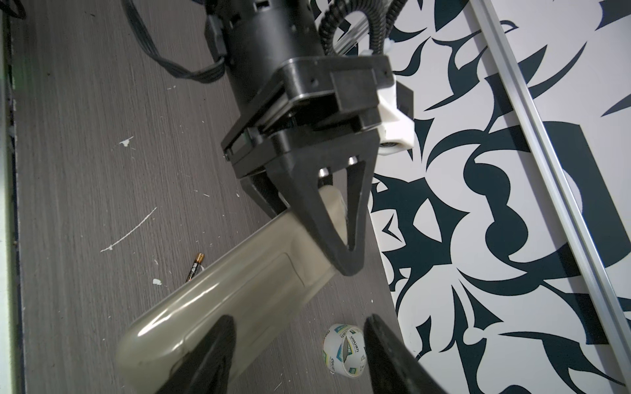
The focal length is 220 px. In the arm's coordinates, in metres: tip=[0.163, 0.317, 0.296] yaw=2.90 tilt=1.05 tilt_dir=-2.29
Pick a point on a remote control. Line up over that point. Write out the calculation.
Remote control: pixel (219, 300)
Where the gripper would land: (272, 322)
Error right in the picture ≈ -0.027 m
Error up in the picture ≈ 0.009 m
Picture right, in the arm's axes = (cos(yaw), sin(yaw)) = (cos(2.90), sin(2.90)) = (-0.971, 0.239)
Picture up, in the arm's axes = (-sin(yaw), cos(yaw)) = (-0.239, -0.971)
Move = error right × picture right + error up × picture up = -0.027 × (-0.971, 0.239) + 0.009 × (-0.239, -0.971) = (0.024, -0.015) m
Goal = tip + move = (0.163, 0.317) + (0.024, -0.015) = (0.187, 0.302) m
Distance to move = √(0.024² + (-0.015)²) = 0.028 m
Already lined up (within 0.02 m)? 0.028 ≥ 0.02, so no
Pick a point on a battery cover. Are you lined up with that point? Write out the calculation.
Battery cover: pixel (266, 273)
Where the gripper would land: (272, 322)
Error right in the picture ≈ -0.007 m
Error up in the picture ≈ 0.021 m
Picture right, in the arm's axes = (cos(yaw), sin(yaw)) = (cos(2.90), sin(2.90)) = (-0.971, 0.239)
Picture up, in the arm's axes = (-sin(yaw), cos(yaw)) = (-0.239, -0.971)
Move = error right × picture right + error up × picture up = -0.007 × (-0.971, 0.239) + 0.021 × (-0.239, -0.971) = (0.002, -0.022) m
Goal = tip + move = (0.163, 0.317) + (0.002, -0.022) = (0.165, 0.295) m
Distance to move = √(0.002² + (-0.022)²) = 0.022 m
Lined up (within 0.02 m)? 0.022 ≥ 0.02, so no
